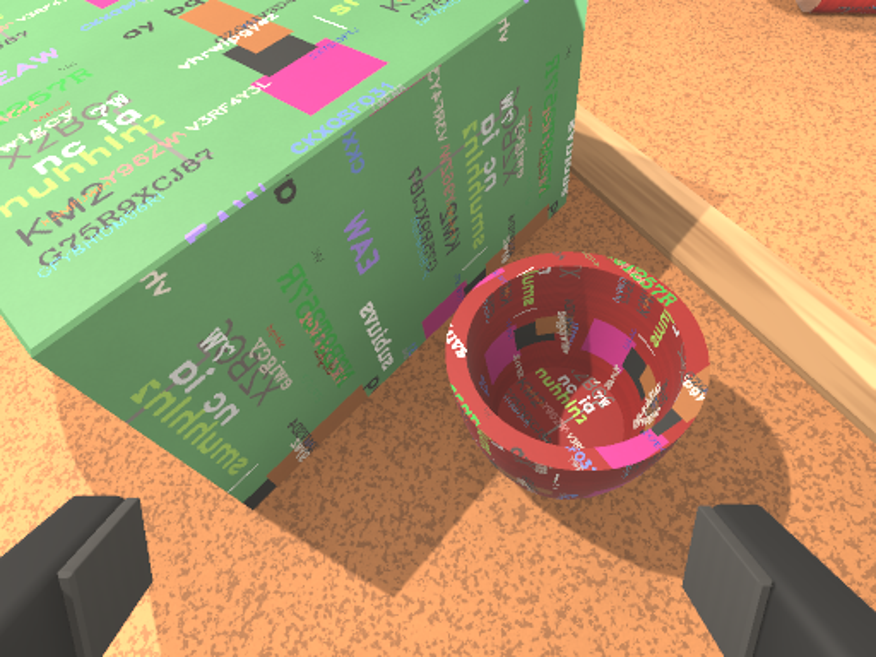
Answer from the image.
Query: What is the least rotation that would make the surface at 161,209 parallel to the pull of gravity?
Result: ~90 degrees
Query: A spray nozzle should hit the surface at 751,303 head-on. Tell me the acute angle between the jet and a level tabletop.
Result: ~90 degrees
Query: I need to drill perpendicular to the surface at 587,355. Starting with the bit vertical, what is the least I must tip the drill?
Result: ~76 degrees
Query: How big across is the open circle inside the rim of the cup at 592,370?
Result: ~4.7 centimetres
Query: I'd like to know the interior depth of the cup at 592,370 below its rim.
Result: ~3.9 centimetres
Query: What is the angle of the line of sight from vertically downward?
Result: ~35 degrees
